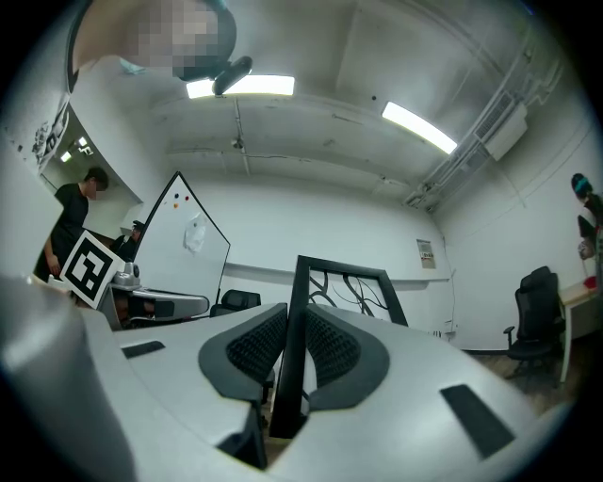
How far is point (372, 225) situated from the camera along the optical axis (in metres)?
2.151

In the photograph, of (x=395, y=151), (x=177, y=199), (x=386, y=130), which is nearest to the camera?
(x=177, y=199)

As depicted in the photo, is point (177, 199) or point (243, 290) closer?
point (177, 199)

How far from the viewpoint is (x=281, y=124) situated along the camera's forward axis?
172.5cm

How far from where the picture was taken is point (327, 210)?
2160 mm

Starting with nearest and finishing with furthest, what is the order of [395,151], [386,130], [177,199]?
[177,199] < [386,130] < [395,151]

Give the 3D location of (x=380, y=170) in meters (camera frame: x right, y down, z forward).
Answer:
(1.361, -1.130, 2.112)

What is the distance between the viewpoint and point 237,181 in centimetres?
223.0

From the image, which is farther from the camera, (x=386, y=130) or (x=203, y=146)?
(x=203, y=146)

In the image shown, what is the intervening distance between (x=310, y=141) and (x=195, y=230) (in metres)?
1.971

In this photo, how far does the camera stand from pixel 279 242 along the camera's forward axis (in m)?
1.846

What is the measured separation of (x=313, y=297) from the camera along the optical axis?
0.412 ft

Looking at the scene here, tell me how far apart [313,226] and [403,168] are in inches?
77.86

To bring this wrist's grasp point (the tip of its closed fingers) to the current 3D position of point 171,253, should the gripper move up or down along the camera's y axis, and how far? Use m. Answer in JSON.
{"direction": "down", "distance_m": 0.053}

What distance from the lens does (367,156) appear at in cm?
203.2

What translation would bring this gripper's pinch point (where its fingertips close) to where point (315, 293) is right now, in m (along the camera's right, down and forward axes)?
(0.021, 0.000, 0.022)

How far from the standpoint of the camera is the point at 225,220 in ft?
6.200

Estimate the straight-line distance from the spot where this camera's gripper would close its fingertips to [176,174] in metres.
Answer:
1.022

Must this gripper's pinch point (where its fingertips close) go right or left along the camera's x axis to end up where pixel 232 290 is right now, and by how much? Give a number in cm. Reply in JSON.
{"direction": "left", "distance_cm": 59.7}

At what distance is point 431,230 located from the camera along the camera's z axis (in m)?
2.325

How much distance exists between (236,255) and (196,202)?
3.050ft

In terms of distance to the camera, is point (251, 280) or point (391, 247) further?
point (391, 247)

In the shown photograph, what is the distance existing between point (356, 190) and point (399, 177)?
859mm

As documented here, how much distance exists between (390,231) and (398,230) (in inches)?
7.35

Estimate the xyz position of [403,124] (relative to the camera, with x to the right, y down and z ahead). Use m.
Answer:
(1.131, -1.230, 1.103)

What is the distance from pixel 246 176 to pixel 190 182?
1.076 m

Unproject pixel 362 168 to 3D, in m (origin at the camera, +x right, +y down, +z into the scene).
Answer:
(0.994, -1.093, 2.050)
